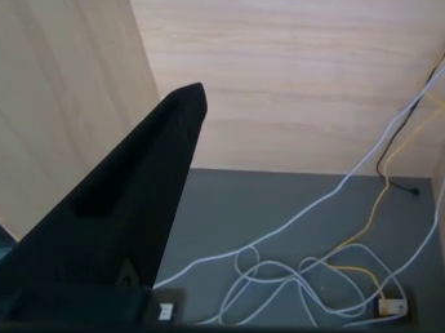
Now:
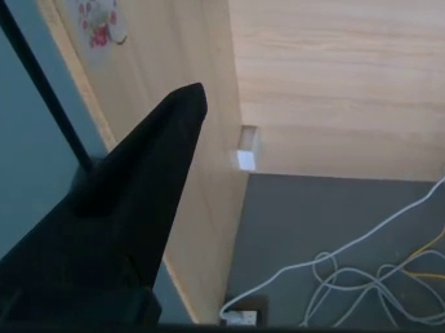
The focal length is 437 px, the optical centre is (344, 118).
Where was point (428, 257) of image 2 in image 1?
[353, 250]
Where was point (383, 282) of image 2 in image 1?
[303, 274]
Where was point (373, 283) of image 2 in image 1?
[292, 275]
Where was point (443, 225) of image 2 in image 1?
[371, 218]
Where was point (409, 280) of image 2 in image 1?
[330, 273]
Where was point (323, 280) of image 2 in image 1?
[242, 273]
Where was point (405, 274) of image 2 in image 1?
[327, 266]
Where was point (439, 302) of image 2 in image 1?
[358, 295]
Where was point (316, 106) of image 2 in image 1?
[235, 98]
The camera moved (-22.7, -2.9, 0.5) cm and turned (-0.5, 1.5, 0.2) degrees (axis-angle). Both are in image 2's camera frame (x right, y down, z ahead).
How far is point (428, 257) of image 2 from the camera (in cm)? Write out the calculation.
Match in image 1: (353, 250)
Lens distortion: small
Without the rotation = (353, 250) rotated by (0.5, -1.5, -0.2) degrees = (342, 246)
Disparity in x = 342 - 428 = -86 px
Pixels from centre = 342 - 344 = -2 px
Depth = (focal length · move right - pixels from centre · move ahead) / disparity = (437 · (-22.7) - (-2) · 0.5) / (-86) = (-9919.9 - (-1)) / (-86) = -9918.9 / (-86) = 115.3 cm
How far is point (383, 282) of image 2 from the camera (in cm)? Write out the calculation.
Match in image 1: (303, 274)
Lens distortion: small
Without the rotation = (303, 274) rotated by (0.5, -1.5, -0.2) degrees = (292, 270)
Disparity in x = 292 - 383 = -91 px
Pixels from centre = 292 - 344 = -52 px
Depth = (focal length · move right - pixels from centre · move ahead) / disparity = (437 · (-22.7) - (-52) · 0.5) / (-91) = (-9919.9 - (-26)) / (-91) = -9893.9 / (-91) = 108.7 cm
